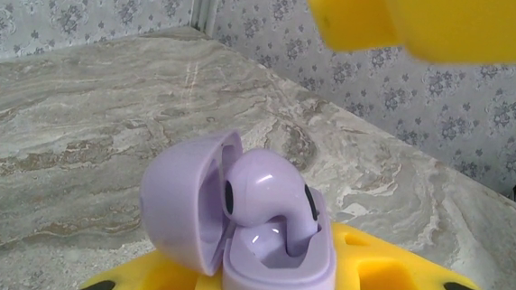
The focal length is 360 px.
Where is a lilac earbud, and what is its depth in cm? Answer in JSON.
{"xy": [264, 188], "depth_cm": 6.7}
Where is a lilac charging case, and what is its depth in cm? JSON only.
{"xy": [272, 288], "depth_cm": 5.4}
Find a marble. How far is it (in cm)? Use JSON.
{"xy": [76, 120], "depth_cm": 43.6}
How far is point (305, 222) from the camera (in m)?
0.070
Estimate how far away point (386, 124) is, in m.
0.706
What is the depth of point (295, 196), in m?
0.070
